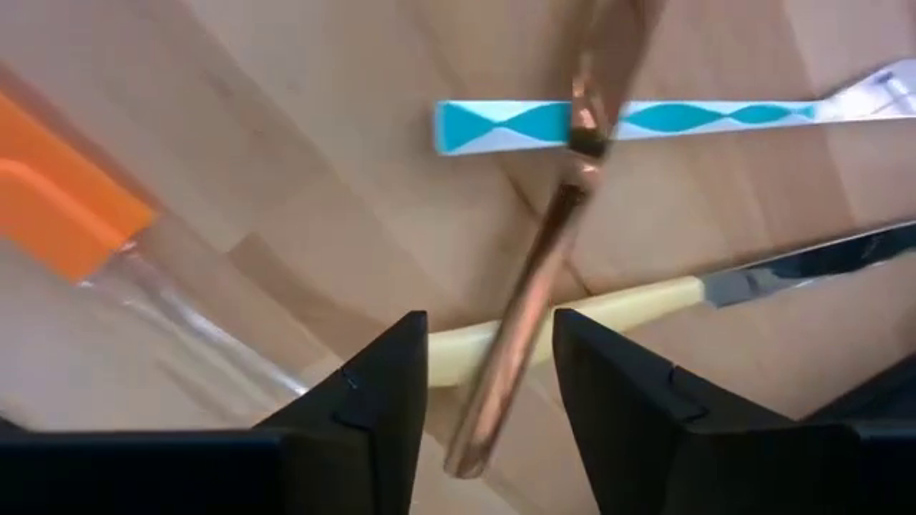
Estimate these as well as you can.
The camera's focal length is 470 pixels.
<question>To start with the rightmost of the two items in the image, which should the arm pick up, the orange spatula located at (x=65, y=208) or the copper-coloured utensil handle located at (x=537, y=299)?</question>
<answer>the copper-coloured utensil handle</answer>
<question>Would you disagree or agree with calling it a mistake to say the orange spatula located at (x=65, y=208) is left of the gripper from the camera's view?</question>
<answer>disagree</answer>
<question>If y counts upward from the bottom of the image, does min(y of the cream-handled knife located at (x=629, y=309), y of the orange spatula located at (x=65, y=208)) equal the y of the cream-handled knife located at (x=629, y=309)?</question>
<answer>yes</answer>
